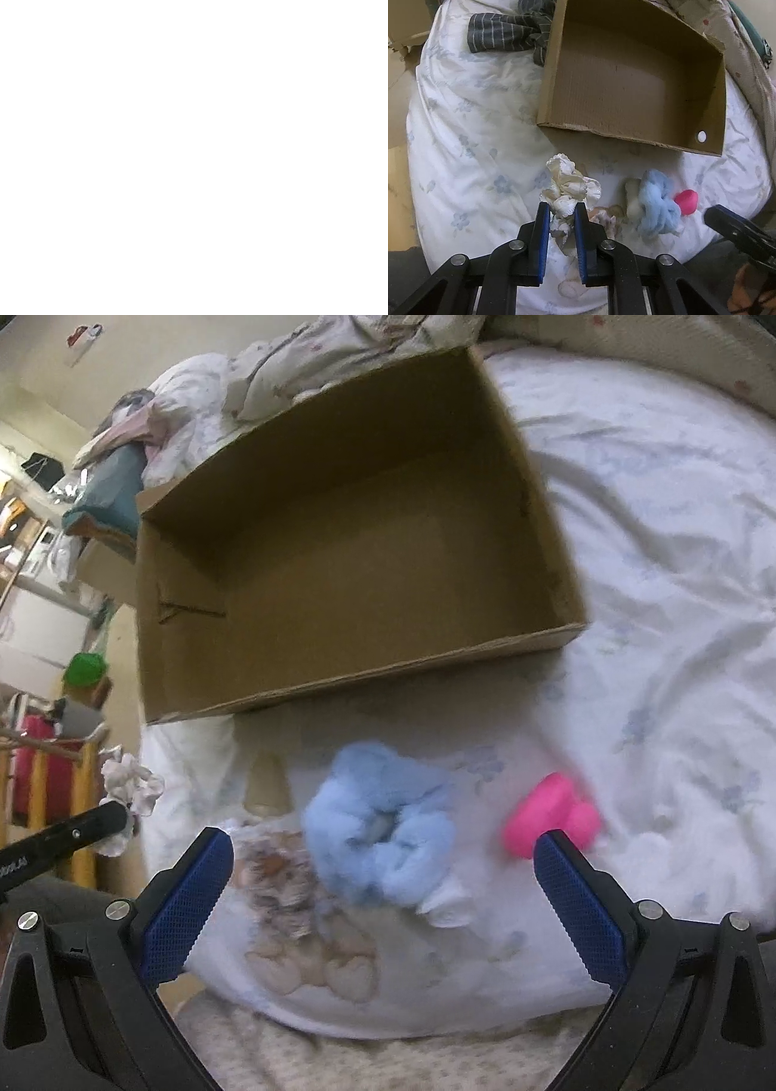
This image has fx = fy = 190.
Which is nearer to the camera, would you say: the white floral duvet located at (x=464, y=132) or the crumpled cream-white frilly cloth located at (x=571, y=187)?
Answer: the crumpled cream-white frilly cloth
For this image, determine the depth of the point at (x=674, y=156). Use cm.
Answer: around 32.9 centimetres
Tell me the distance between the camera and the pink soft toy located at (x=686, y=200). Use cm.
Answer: around 27.9 centimetres
